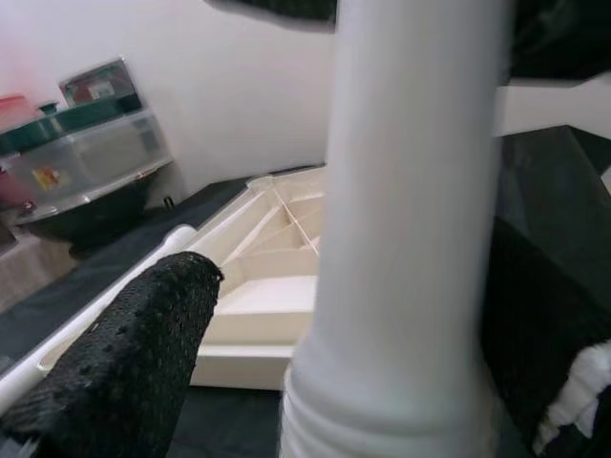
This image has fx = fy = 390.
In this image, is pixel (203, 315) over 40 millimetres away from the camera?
Yes
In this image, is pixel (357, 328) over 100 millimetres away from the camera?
No
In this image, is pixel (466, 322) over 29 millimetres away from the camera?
Yes
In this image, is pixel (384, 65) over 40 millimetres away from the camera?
Yes
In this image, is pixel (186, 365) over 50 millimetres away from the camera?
Yes
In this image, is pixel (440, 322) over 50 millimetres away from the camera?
Yes
